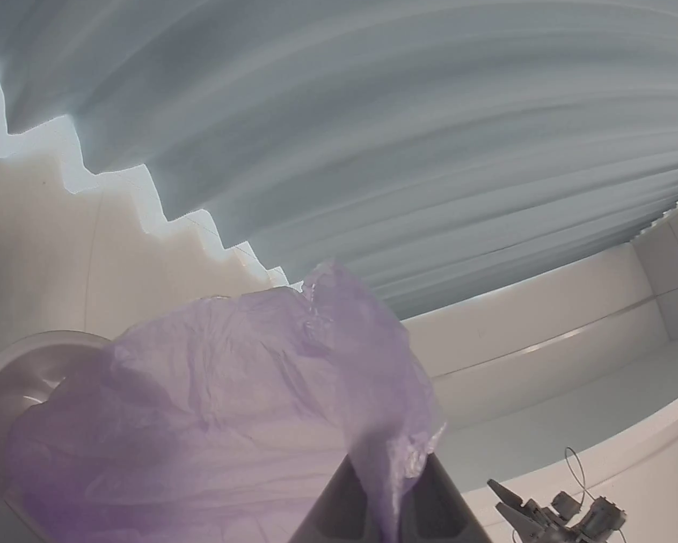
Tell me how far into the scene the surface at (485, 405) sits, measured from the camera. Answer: 79.9 inches.
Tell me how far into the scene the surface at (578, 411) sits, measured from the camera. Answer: 53.4 inches.
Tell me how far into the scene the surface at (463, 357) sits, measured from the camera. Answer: 86.0 inches.
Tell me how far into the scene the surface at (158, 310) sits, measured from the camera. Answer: 21.1 inches.
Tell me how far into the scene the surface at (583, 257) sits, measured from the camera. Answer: 74.8 inches.
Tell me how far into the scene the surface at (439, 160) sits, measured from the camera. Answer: 25.4 inches.
